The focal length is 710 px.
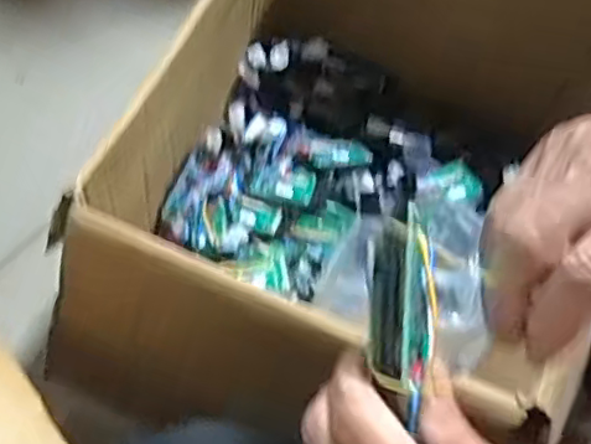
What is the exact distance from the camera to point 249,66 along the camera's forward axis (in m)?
0.923

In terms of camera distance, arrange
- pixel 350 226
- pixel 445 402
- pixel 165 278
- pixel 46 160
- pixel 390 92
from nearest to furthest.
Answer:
pixel 445 402
pixel 165 278
pixel 350 226
pixel 390 92
pixel 46 160

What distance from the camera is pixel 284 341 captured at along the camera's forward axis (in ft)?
1.880

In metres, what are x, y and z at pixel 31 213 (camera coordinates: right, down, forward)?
(-0.454, -0.014, 1.192)

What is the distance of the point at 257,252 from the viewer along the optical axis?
2.785 ft

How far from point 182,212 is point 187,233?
2.7 centimetres

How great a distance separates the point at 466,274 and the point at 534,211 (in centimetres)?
57.3

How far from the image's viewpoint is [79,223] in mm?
567

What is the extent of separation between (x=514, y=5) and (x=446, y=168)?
226 mm

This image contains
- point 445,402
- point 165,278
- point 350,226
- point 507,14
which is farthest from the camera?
point 507,14

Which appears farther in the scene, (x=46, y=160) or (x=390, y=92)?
(x=46, y=160)

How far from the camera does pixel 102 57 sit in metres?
1.238

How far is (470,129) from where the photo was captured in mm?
1139

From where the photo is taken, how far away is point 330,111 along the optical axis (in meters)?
1.050

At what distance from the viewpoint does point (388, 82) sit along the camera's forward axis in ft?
3.582

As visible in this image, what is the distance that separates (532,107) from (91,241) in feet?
2.465

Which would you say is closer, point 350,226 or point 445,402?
point 445,402

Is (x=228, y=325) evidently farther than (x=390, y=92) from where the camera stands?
No

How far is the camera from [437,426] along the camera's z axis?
0.291 metres

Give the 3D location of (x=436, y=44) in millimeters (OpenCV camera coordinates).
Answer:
(198, -252, 1024)

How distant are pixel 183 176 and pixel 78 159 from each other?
45.6cm

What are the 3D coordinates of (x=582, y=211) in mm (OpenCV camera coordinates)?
(104, -4, 268)

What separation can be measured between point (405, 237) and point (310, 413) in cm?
8.4
